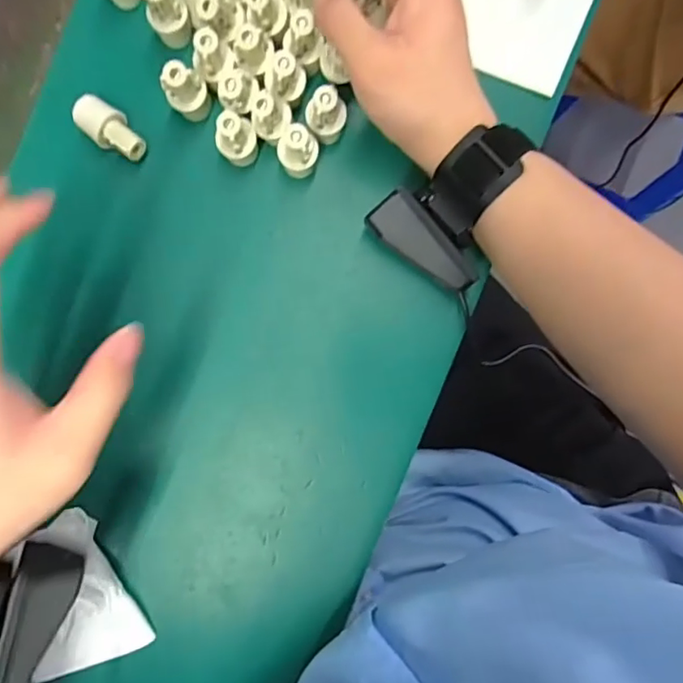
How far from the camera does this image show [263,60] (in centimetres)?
33.2

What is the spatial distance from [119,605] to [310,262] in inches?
9.74

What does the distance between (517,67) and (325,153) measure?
13.6cm

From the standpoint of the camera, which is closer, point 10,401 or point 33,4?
point 10,401

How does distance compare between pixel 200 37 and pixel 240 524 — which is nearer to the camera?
pixel 200 37

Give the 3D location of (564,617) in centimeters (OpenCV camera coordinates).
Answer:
(8.6, 10.8, 21.1)

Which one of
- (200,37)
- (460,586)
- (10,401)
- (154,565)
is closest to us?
(10,401)

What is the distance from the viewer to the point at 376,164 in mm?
350

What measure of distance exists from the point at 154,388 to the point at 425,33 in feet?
0.822

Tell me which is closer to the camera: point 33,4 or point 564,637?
point 564,637

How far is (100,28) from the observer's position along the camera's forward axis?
35.6cm

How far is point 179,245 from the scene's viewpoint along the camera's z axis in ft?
1.152

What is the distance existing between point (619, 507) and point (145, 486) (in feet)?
1.137

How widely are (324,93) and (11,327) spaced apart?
0.238 meters

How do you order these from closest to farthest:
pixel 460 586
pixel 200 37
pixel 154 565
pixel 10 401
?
pixel 10 401 → pixel 460 586 → pixel 200 37 → pixel 154 565

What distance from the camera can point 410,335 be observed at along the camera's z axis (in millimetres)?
353

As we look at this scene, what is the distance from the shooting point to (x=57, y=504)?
21.7 cm

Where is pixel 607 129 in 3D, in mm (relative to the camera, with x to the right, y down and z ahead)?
(475, -378, 1012)

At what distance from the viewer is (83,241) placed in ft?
1.150

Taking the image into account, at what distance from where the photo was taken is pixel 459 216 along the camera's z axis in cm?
31.1

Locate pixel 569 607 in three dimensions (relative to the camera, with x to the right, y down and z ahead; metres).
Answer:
(0.089, 0.105, 0.214)

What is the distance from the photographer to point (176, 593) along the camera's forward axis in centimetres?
34.9

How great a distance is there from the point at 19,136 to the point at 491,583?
0.373 meters
